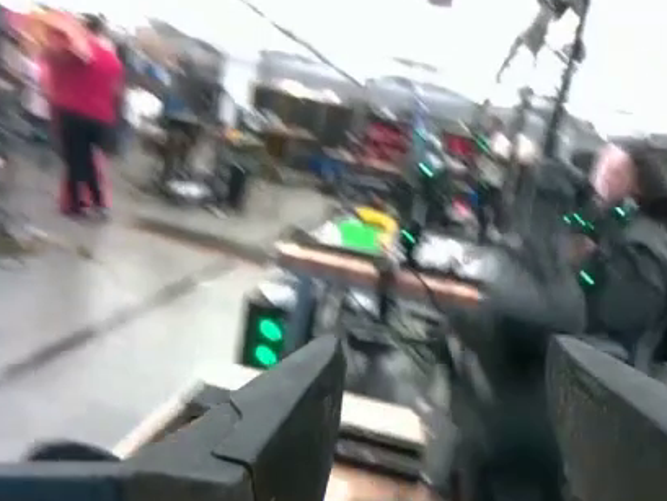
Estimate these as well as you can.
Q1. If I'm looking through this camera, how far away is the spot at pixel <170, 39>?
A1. That's 5.670 m.

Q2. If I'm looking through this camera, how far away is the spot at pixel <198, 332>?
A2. That's 3.208 m.

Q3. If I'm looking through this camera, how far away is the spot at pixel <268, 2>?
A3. That's 5.380 m.

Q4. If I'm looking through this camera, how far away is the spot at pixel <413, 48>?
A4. That's 5.129 m.

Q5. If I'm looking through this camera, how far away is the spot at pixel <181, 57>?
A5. That's 5.684 m.

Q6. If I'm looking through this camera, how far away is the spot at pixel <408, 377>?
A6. That's 2.691 m.

